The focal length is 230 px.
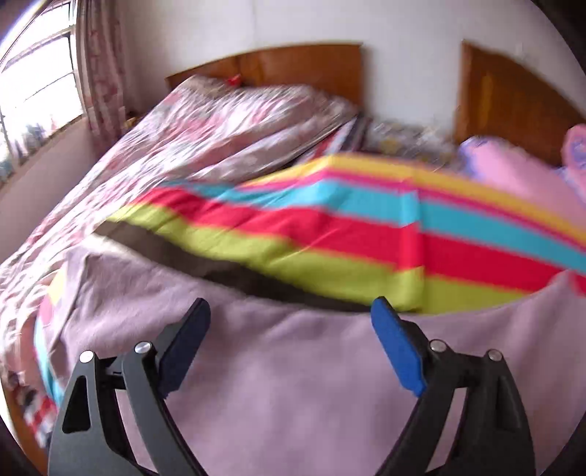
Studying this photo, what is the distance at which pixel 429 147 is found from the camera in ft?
2.863

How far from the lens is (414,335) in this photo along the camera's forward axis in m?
0.076

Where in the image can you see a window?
(37, 95)

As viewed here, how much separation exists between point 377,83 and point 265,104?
69.9 centimetres

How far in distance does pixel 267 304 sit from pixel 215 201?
0.639ft

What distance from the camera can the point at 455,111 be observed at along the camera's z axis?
945mm

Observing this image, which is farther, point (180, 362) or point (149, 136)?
point (149, 136)

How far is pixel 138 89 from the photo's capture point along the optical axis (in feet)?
4.684

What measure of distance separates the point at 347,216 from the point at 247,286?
0.136 m

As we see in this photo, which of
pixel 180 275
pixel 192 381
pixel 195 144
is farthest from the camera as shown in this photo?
pixel 195 144

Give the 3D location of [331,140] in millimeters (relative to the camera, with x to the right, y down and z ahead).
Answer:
(164, -424, 877)

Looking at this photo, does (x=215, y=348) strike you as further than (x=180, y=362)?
Yes

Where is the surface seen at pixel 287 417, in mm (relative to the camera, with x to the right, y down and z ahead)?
(-3, 117, 116)

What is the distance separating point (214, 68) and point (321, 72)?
0.760m

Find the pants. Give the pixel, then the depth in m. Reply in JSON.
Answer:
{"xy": [293, 385], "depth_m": 0.133}

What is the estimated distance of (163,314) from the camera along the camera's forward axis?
0.160 m

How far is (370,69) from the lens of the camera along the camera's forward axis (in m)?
0.996

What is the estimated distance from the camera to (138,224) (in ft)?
0.803

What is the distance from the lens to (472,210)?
241 millimetres
